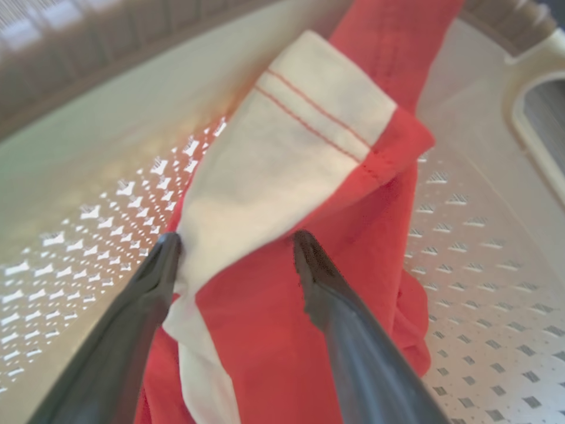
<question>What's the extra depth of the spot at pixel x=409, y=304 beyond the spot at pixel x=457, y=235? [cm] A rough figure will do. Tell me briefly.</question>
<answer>4 cm more distance.</answer>
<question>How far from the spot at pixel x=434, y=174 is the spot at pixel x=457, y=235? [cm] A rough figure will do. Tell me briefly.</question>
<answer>Best guess: 3 cm.</answer>
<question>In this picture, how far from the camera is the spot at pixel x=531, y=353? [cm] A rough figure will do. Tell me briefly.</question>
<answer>That's 14 cm.</answer>
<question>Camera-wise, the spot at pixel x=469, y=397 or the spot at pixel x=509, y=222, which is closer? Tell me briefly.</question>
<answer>The spot at pixel x=509, y=222 is closer.</answer>
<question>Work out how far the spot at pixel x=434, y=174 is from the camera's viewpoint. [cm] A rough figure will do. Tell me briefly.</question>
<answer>That's 12 cm.</answer>
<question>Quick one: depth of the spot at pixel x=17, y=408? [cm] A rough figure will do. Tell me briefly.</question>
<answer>Roughly 14 cm from the viewpoint.</answer>
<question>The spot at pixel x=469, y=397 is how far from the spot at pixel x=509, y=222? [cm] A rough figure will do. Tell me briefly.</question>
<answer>It comes to 11 cm.</answer>
